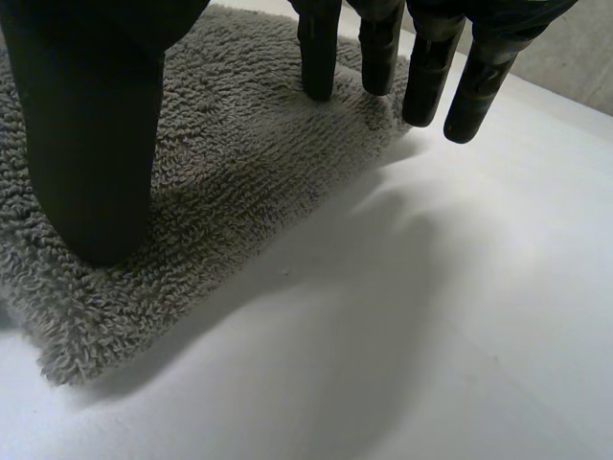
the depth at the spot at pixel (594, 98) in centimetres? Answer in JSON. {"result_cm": 52.2}
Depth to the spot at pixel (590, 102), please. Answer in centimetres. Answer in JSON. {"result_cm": 52.6}
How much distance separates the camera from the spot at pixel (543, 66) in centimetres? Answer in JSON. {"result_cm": 55.8}
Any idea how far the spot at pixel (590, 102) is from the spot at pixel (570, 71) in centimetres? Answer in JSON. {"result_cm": 5.3}
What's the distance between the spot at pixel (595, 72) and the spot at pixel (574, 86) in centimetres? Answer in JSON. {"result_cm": 2.8}
